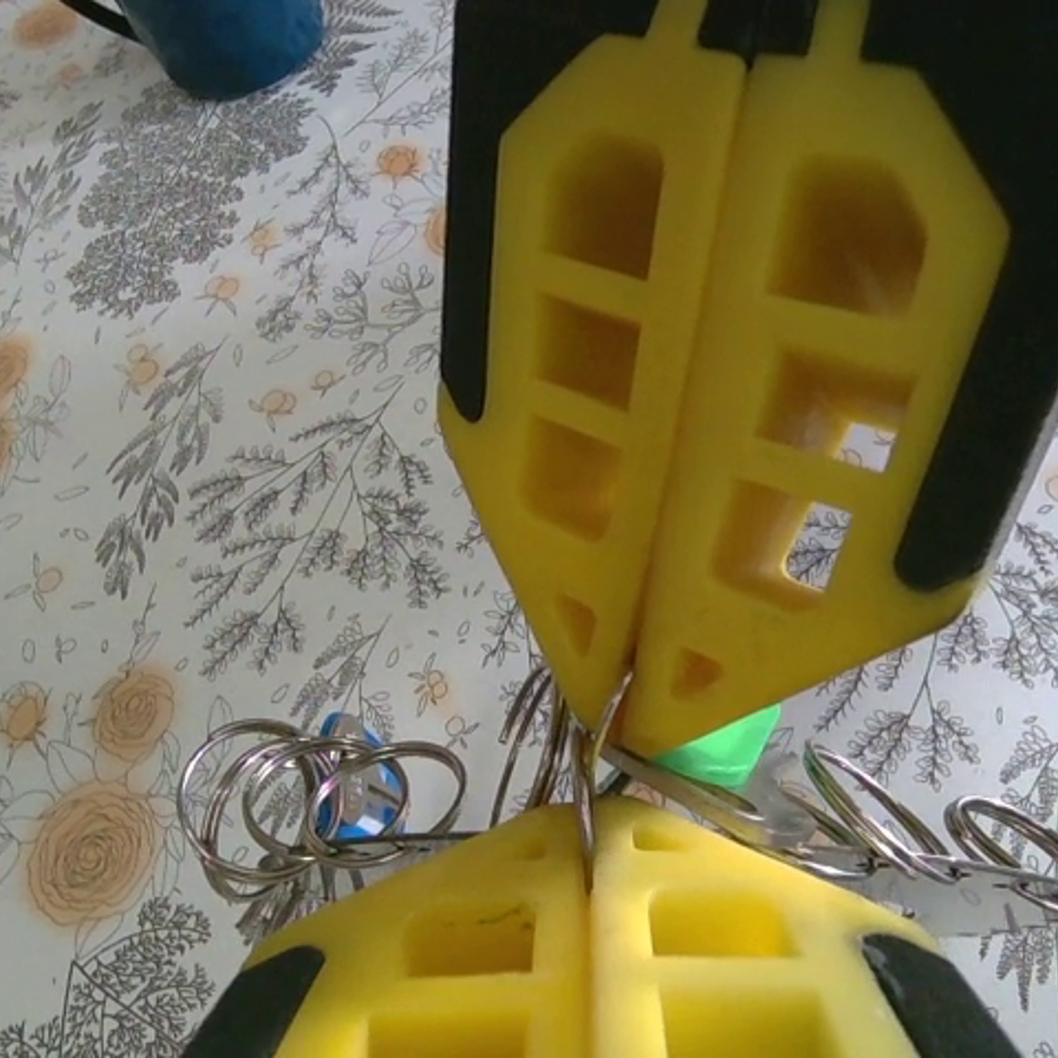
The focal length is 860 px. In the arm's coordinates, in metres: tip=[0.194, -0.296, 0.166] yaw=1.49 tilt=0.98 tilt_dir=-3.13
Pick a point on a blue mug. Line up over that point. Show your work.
Blue mug: pixel (223, 49)
Going straight down, the gripper lands at: (670, 944)
Error right in the image ≈ -0.177 m
Error up in the image ≈ 0.363 m
Image right, in the arm's axes = (cos(yaw), sin(yaw)) = (cos(1.49), sin(1.49)) = (0.081, 0.997)
Image up, in the arm's axes = (-sin(yaw), cos(yaw)) = (-0.997, 0.081)
Move = error right · image right + error up · image up = -0.177 · (0.081, 0.997) + 0.363 · (-0.997, 0.081) = (-0.376, -0.147) m
New position = tip + move = (0.194, -0.296) + (-0.376, -0.147) = (-0.182, -0.443) m
Length of the move = √((-0.376)² + (-0.147)²) = 0.404 m
Lined up before the move (within 0.02 m)? 0.404 ≥ 0.02, so no
